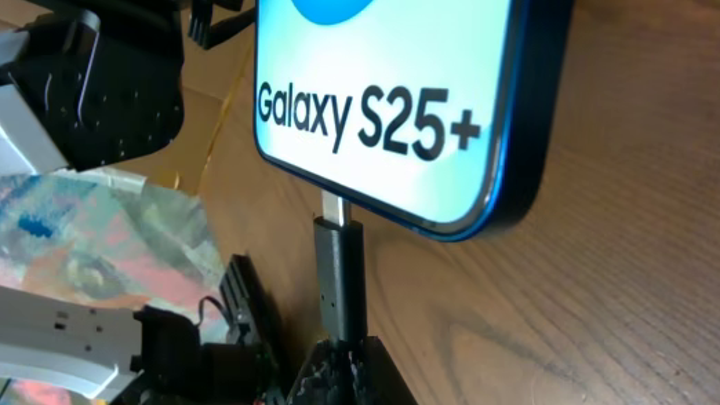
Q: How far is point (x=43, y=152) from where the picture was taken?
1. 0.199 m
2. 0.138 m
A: 1
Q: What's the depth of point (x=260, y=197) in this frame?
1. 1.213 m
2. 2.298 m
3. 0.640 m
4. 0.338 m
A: 3
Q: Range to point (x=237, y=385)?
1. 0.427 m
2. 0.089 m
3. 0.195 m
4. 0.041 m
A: 1
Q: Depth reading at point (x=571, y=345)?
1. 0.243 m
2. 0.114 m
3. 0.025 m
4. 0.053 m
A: 1
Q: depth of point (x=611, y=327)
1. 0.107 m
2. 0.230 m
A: 2
